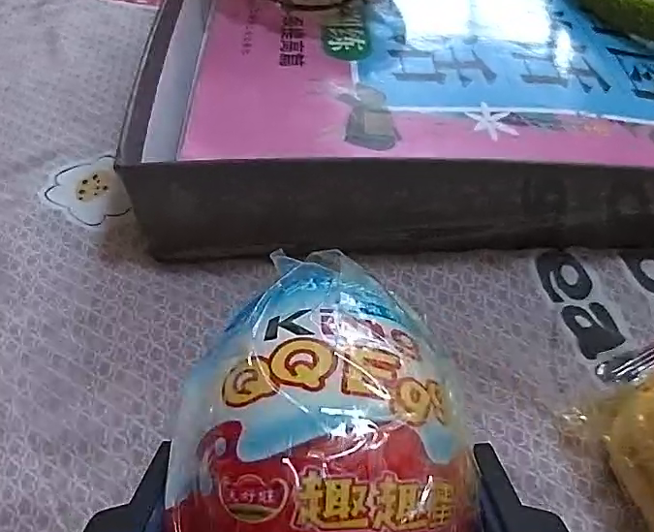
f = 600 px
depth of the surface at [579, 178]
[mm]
The surface at [579, 178] sits about 151mm away.

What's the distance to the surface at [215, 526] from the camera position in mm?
The depth is 80mm.

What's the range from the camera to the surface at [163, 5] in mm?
Roughly 201mm from the viewpoint.

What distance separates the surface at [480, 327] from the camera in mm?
Close to 153mm.

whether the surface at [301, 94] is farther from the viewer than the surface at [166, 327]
yep

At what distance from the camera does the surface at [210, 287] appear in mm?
160mm.

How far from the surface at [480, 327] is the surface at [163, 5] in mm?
About 158mm, straight-line.

